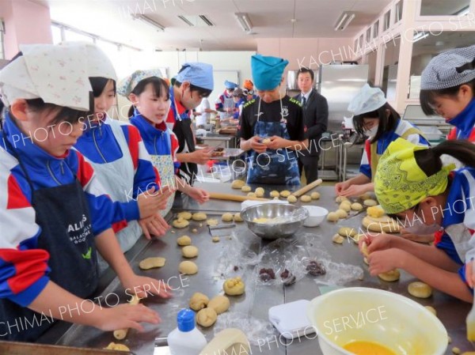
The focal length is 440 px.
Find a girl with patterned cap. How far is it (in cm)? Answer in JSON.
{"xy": [120, 160], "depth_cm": 181.9}
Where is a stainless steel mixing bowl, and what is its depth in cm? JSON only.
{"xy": [280, 222], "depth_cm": 179.9}
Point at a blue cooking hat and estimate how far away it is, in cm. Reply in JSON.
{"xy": [196, 75], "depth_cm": 257.2}
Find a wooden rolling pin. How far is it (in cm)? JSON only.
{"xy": [234, 197], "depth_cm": 237.9}
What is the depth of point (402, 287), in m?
1.529
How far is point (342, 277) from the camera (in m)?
1.575
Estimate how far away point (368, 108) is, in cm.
225.4
